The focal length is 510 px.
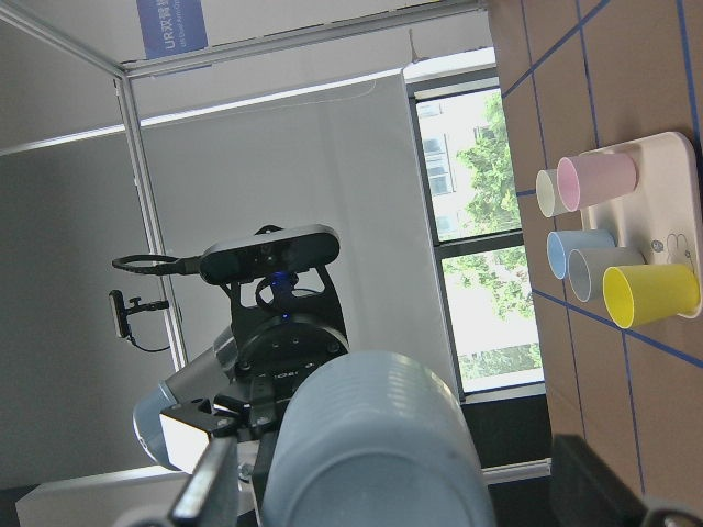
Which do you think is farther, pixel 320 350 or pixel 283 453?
pixel 320 350

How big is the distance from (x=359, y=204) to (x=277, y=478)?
7.468ft

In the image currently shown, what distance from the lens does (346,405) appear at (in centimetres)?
15.1

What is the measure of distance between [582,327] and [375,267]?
4.838 feet

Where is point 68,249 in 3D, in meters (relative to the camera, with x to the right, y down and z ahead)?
(-1.361, -0.049, 2.380)

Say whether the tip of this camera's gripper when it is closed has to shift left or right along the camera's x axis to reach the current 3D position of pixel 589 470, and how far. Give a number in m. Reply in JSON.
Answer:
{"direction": "right", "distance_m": 0.045}

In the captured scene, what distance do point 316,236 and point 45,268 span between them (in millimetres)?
2547

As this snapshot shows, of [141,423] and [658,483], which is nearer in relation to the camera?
[141,423]

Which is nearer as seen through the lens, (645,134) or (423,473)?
(423,473)

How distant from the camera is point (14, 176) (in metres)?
2.360

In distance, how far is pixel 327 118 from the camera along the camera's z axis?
7.754 ft

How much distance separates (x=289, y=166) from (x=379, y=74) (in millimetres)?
593

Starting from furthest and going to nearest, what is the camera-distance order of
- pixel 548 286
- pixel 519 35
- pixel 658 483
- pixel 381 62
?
pixel 381 62 → pixel 548 286 → pixel 519 35 → pixel 658 483

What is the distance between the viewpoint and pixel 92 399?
2.446 meters

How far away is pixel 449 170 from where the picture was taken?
2.523 meters

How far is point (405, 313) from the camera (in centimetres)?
244.0

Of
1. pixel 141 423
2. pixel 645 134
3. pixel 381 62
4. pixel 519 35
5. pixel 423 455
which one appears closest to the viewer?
pixel 423 455

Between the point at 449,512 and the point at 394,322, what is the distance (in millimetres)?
2322

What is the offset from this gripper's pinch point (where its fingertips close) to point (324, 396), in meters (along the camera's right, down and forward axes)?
(-0.022, -0.016, 0.004)

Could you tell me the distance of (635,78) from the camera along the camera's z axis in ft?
2.124

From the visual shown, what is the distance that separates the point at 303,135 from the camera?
2.374 meters

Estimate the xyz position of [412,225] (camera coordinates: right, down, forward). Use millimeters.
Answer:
(257, -163, 2402)

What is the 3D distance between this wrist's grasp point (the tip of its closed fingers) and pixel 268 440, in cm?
6.7

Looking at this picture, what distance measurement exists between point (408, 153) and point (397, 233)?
1.238 ft

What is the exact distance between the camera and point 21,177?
7.738 feet

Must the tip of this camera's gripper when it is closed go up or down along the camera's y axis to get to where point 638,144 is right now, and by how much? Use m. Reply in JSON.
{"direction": "up", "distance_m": 0.211}

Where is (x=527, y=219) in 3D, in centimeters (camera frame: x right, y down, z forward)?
(40.8, -9.9, 122.2)
